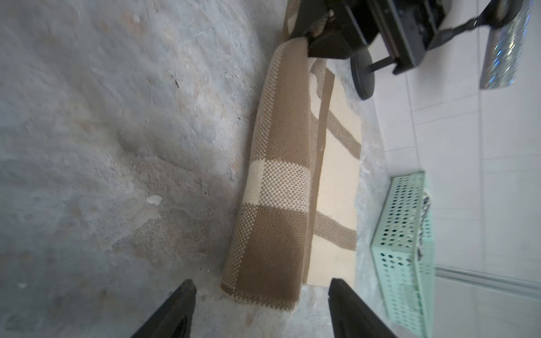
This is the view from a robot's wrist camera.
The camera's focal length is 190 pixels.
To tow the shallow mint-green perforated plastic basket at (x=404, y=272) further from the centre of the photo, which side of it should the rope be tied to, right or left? right
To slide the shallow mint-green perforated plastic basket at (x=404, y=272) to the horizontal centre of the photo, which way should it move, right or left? left
